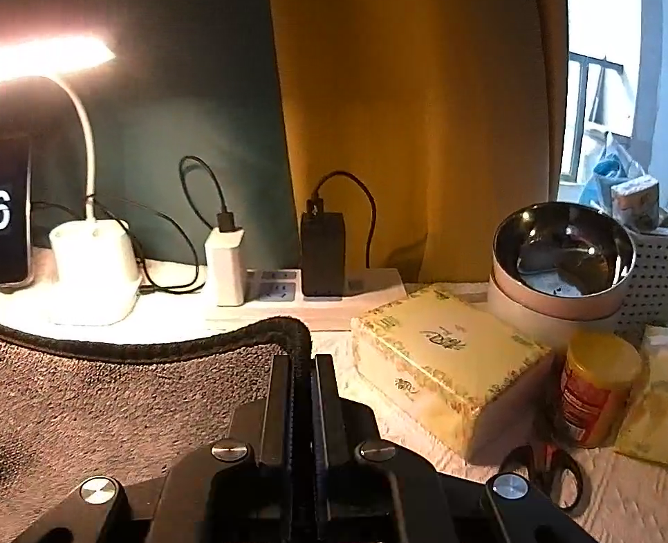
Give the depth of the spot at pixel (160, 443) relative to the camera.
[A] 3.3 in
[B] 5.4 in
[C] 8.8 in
B

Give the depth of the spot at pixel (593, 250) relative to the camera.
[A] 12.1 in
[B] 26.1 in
A

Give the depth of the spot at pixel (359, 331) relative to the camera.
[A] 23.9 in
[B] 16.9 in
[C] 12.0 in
C

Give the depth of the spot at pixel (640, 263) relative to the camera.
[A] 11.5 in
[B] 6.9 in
A

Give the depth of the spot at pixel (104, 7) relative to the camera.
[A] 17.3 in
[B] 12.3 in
B

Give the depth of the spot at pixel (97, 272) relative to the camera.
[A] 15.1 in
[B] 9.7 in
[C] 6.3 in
A

